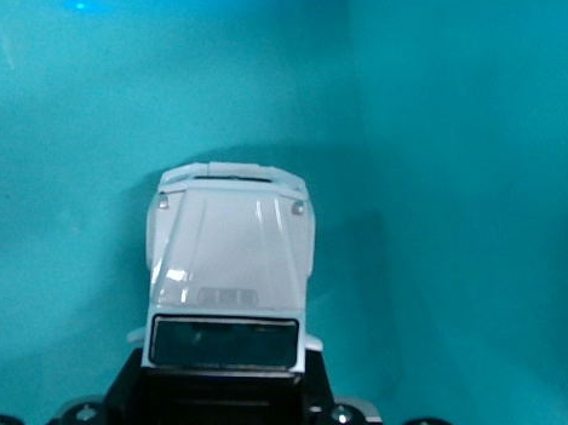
Q: Estimate the true distance between the jeep at pixel (227,262) and the surface at (64,292). (Unit: centimeters)
A: 7.5 cm
Q: Which has the lower depth value, the jeep at pixel (227,262) or the surface at (322,32)?
A: The jeep at pixel (227,262)
Q: Work out how far the surface at (419,34) is from the camera's viewpoint. (Unit: centimeters)
A: 14.6 cm
